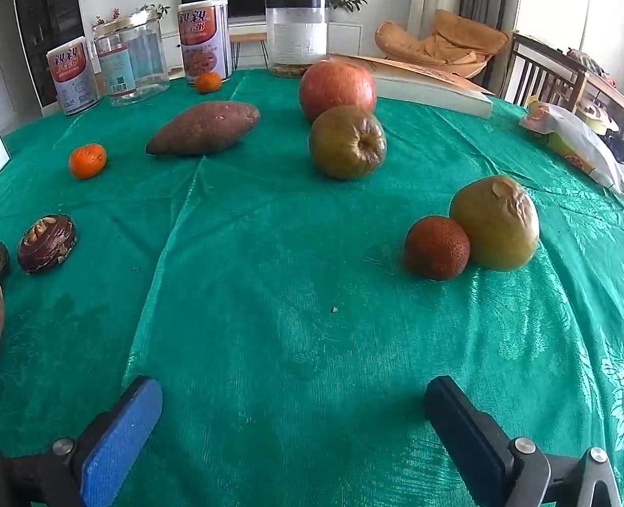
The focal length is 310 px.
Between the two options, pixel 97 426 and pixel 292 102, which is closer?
pixel 97 426

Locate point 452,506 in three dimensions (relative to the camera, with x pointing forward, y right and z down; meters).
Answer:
(0.075, 0.053, 0.088)

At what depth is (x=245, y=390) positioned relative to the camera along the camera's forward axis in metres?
0.105

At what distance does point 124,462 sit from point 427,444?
10.4 cm

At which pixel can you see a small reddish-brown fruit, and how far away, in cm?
[437,248], 13.1 cm

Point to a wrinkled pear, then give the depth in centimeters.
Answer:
(495, 223), 12.7 centimeters

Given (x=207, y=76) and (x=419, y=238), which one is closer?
(x=419, y=238)

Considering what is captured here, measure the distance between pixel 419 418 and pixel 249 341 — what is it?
7.4 centimetres

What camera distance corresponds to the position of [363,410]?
0.102 metres

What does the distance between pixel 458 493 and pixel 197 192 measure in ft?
0.680

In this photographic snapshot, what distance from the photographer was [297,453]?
0.090m

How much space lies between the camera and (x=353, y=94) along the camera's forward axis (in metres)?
0.218

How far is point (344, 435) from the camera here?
9.6cm

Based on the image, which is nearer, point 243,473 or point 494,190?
point 243,473

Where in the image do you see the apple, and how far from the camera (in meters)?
[336,86], 0.215 meters

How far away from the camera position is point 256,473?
84 millimetres

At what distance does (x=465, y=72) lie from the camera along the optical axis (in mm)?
1327

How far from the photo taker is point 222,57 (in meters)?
0.332

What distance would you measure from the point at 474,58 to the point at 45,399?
1.918m

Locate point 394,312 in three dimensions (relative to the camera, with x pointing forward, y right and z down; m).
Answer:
(0.132, 0.037, 0.025)
